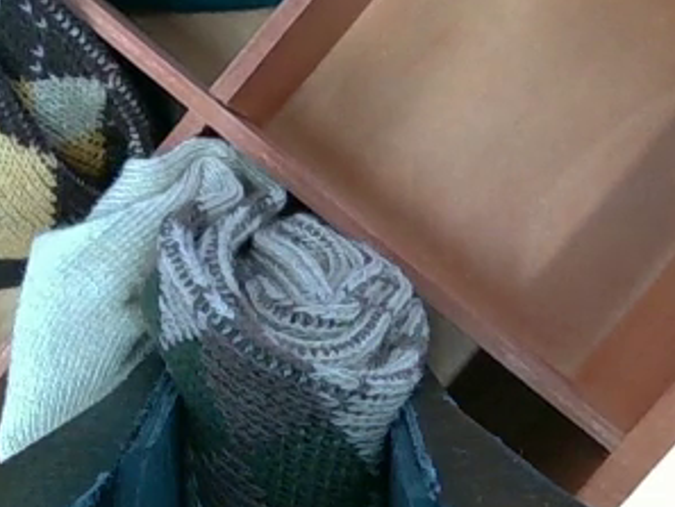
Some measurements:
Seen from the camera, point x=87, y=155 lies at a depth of 15 centimetres.
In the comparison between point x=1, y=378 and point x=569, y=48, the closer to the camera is point x=1, y=378.
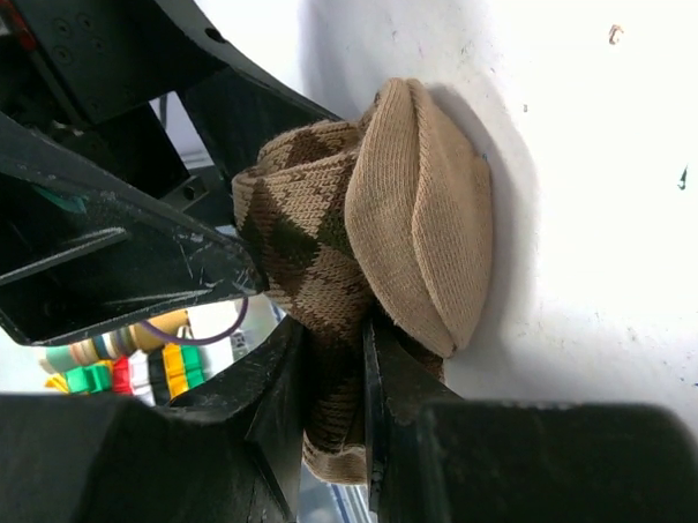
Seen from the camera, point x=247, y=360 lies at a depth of 10 centimetres.
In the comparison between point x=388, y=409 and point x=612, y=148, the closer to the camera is point x=388, y=409.
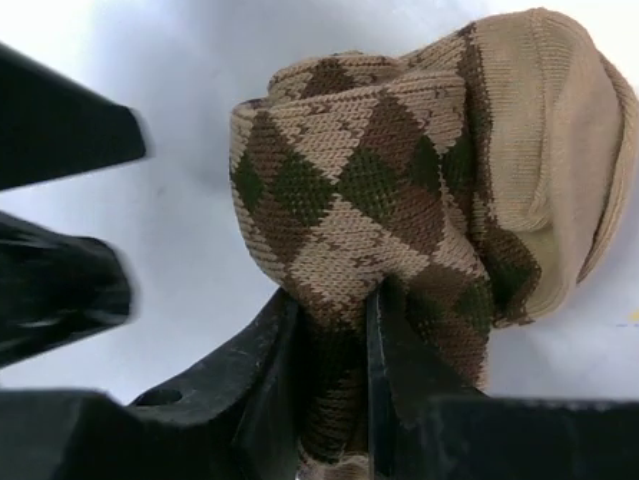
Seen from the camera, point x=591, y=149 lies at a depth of 11 centimetres.
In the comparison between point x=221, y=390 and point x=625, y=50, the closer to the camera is point x=221, y=390.
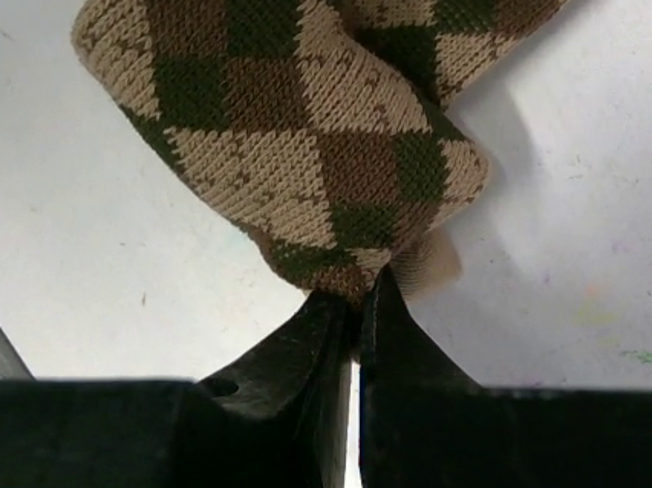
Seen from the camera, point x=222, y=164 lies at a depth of 11 centimetres.
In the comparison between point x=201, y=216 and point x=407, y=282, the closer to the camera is point x=407, y=282.
